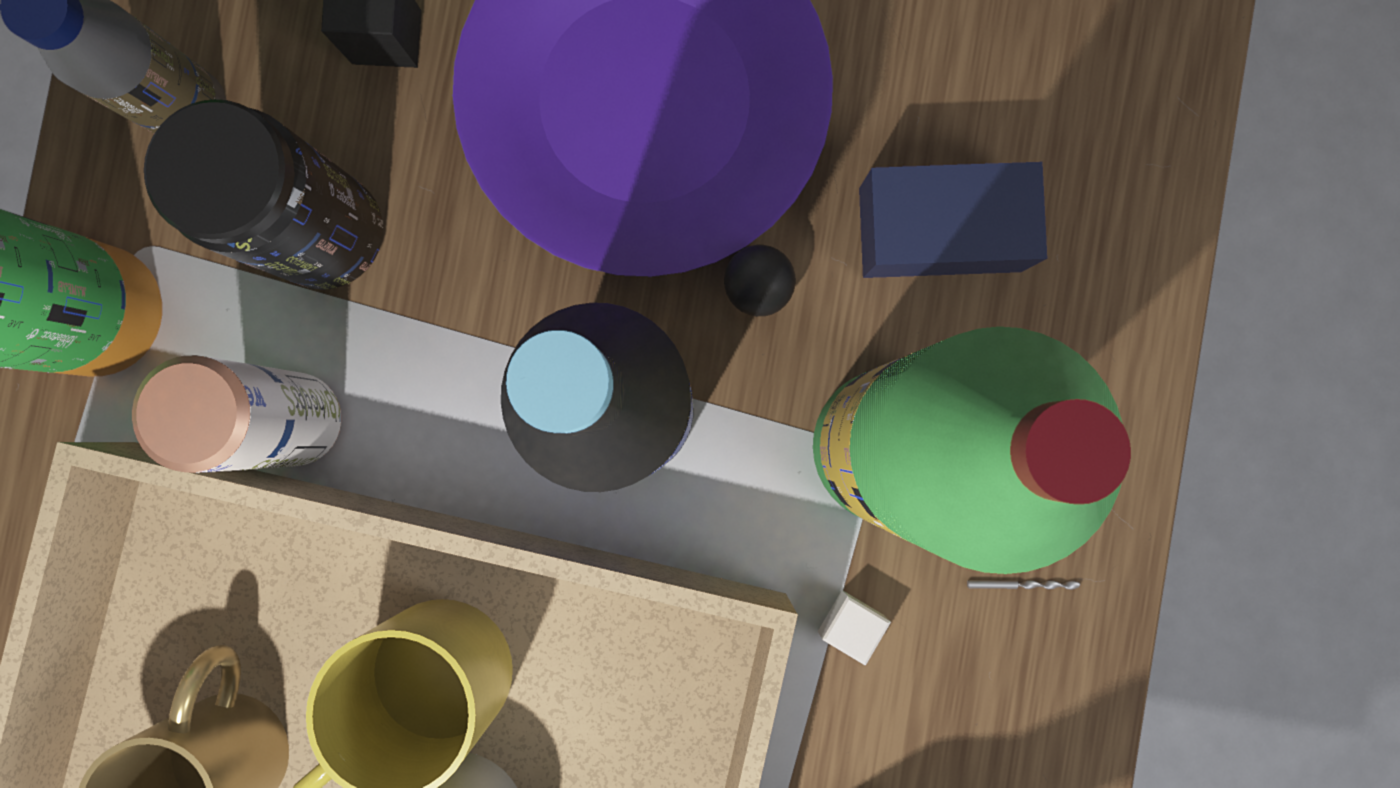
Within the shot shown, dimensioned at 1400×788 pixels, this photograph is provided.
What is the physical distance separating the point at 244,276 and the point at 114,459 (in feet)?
0.432

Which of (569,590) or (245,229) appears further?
(569,590)

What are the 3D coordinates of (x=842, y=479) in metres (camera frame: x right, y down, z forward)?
(0.066, 0.040, 0.509)

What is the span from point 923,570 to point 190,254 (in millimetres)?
456

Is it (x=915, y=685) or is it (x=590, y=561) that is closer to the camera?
(x=590, y=561)

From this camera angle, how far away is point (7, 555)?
2.035 ft

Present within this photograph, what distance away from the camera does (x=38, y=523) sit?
1.790 feet

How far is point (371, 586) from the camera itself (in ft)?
2.019

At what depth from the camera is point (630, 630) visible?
614 mm

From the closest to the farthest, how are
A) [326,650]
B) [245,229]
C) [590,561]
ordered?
1. [245,229]
2. [590,561]
3. [326,650]

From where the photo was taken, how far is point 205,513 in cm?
61.7

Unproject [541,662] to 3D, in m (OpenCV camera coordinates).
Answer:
(-0.089, 0.151, 0.613)

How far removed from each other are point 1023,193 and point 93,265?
0.485m

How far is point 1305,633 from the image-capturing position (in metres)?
1.546

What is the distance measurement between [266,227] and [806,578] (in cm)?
33.7

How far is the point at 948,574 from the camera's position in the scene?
0.619 m

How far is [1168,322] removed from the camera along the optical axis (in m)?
0.625

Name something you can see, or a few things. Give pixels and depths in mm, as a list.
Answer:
- bottle (111, 57): 520 mm
- can (233, 416): 489 mm
